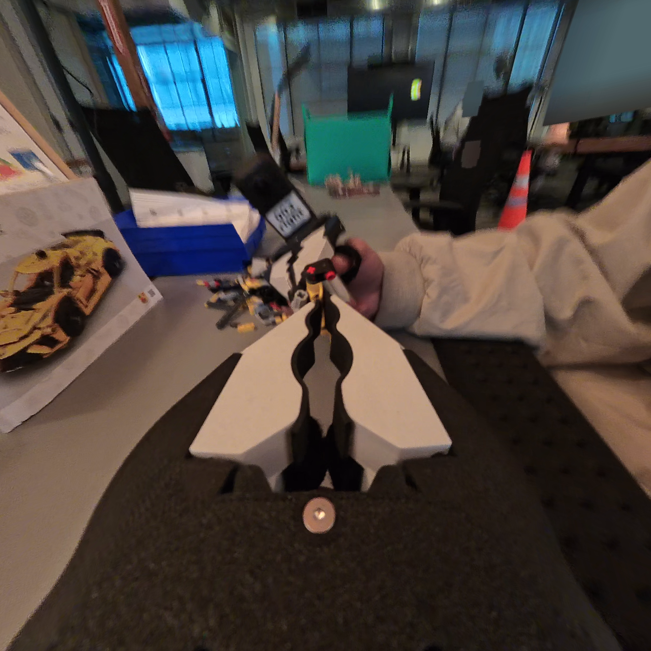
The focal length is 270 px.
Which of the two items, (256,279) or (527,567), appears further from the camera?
(256,279)

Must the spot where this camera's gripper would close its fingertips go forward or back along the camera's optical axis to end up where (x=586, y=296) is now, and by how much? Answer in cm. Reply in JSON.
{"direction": "forward", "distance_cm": 14.3}

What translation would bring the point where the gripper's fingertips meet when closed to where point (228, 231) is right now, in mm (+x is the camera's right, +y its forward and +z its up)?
(-178, 347, 158)

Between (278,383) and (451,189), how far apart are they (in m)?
1.538

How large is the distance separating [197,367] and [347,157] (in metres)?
1.287

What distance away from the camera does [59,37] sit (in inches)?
139.28

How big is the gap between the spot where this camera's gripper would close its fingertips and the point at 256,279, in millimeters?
360

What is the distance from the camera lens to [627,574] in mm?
153

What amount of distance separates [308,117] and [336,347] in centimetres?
155.2

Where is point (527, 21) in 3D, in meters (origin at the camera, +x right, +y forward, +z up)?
(3.334, 4.510, 5.020)

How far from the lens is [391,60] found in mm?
4399

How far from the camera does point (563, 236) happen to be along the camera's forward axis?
29.5 centimetres

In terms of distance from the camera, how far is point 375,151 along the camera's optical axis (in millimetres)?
1261

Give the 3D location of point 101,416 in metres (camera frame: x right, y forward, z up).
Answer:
(-0.234, 0.285, -0.094)

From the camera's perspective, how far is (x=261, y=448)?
6.5 cm

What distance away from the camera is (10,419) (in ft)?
0.881

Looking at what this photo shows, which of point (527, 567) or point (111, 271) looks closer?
point (527, 567)

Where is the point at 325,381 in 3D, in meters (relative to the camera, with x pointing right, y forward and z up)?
(0.000, 0.315, -0.064)

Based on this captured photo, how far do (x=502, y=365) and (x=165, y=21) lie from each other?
6.496m

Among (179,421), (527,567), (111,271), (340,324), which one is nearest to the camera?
(527,567)

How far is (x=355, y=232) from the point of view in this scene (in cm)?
79.9

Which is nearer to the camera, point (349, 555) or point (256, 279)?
point (349, 555)

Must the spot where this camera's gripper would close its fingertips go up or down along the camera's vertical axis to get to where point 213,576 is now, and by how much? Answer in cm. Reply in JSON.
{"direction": "down", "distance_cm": 5.4}

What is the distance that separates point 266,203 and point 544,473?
0.333 metres

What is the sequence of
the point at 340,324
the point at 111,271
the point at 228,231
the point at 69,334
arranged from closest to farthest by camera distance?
the point at 340,324 → the point at 69,334 → the point at 111,271 → the point at 228,231

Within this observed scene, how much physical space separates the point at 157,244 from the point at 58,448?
0.382 metres

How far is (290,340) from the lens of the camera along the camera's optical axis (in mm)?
101
